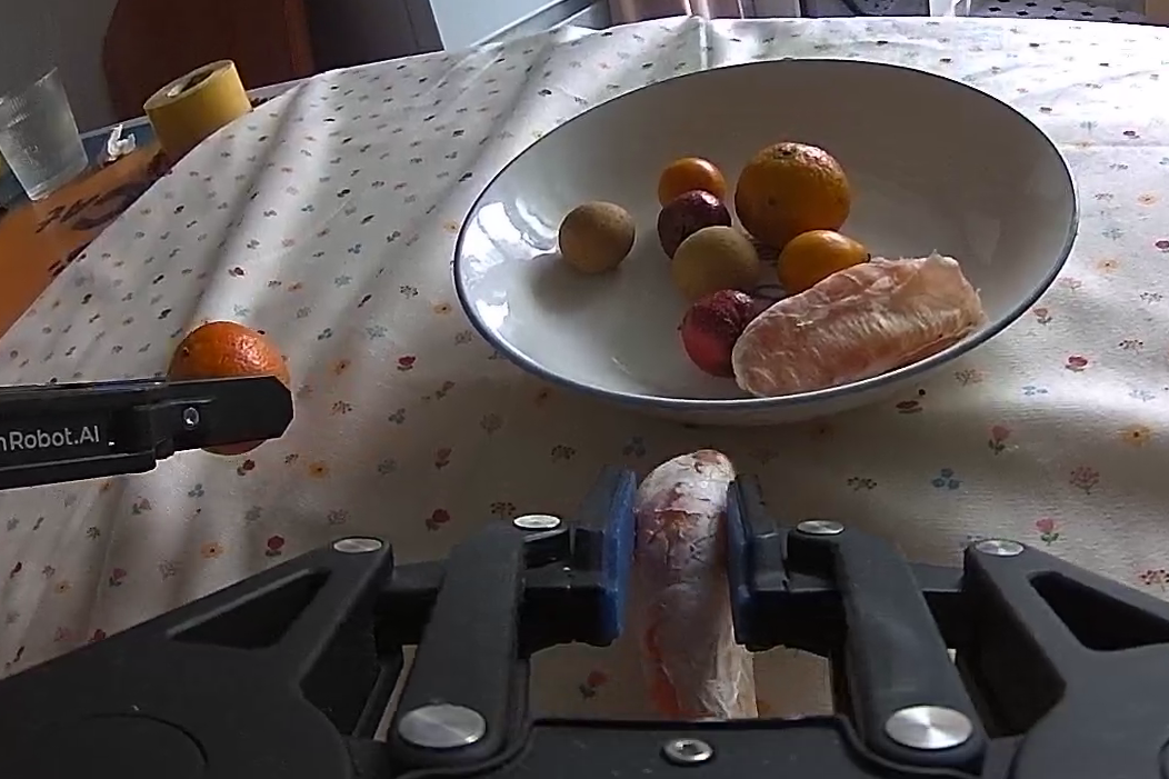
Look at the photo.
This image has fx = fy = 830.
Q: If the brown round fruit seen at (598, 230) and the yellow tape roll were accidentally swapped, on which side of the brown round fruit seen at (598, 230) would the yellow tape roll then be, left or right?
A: right
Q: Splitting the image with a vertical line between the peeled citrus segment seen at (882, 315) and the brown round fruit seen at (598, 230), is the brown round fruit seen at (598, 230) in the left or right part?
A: left
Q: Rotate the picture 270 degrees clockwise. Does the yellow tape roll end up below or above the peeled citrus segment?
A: below
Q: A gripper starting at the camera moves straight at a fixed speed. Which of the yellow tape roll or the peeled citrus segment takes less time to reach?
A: the peeled citrus segment
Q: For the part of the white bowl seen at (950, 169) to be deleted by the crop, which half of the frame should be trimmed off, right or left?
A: right
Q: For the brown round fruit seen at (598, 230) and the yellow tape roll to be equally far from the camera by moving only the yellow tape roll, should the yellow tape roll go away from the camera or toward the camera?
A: toward the camera
